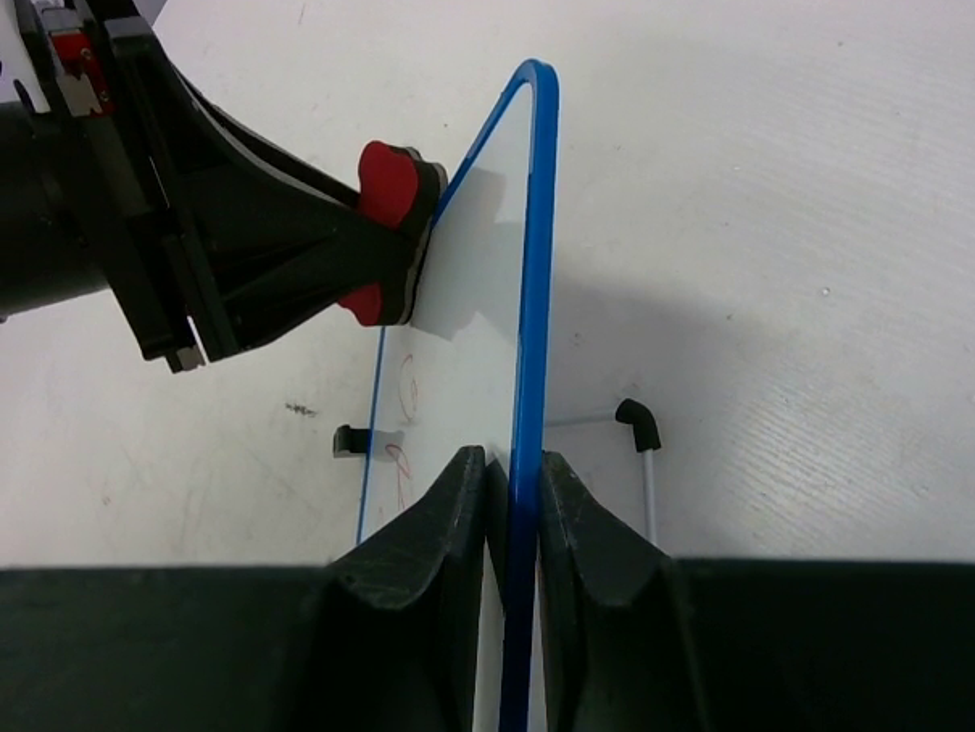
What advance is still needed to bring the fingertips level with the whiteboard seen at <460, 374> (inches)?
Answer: Around 1.4 inches forward.
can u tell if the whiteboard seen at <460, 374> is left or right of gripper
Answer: I'd say left.
